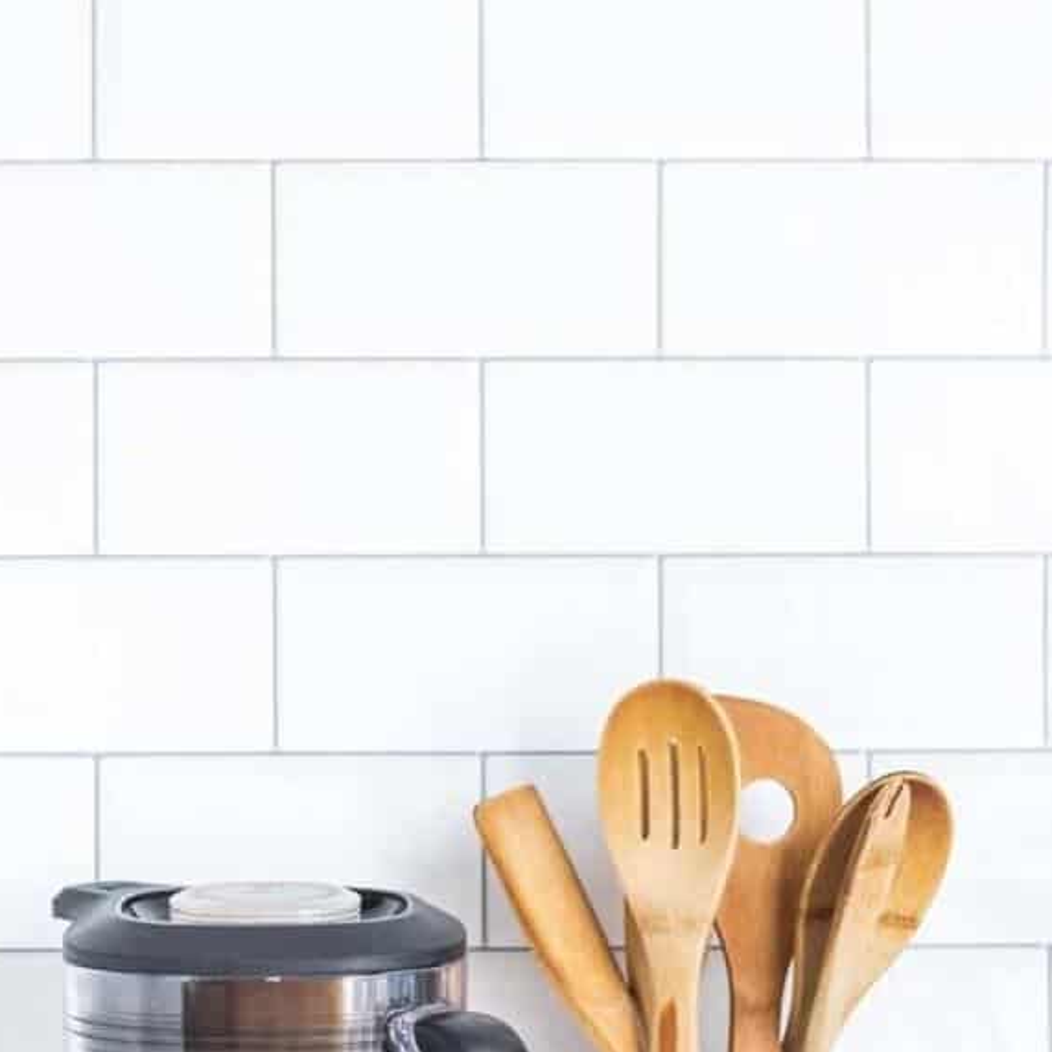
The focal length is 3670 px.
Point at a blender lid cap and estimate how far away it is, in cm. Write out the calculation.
Position in the image: (245, 938)
Edge pixels: (54, 912), (465, 938)
Span in pixels = √((465 − 54)² + (938 − 912)²) = 412 px
Physical span ≈ 14.8 cm
Depth = focal length × physical span / span in pixels = 3670 × 14.8 / 412 = 131.8 cm
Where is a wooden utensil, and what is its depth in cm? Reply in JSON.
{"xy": [669, 853], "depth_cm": 139.7}
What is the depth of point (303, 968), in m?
1.306
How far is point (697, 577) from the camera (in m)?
1.500
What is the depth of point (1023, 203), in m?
1.497
